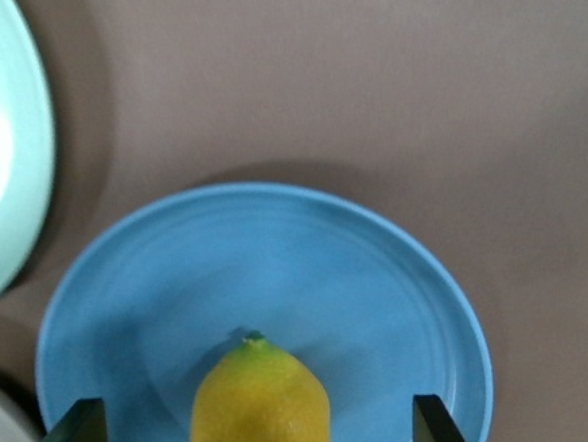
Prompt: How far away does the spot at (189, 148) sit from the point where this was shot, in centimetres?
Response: 22.1 cm

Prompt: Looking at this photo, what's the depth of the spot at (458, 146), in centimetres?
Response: 21.4 cm

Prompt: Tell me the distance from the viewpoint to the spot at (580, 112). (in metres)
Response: 0.207 m

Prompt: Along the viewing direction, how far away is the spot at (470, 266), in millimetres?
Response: 228 mm

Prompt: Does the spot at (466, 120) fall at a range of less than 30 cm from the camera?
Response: Yep

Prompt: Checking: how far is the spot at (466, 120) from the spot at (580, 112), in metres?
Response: 0.045 m

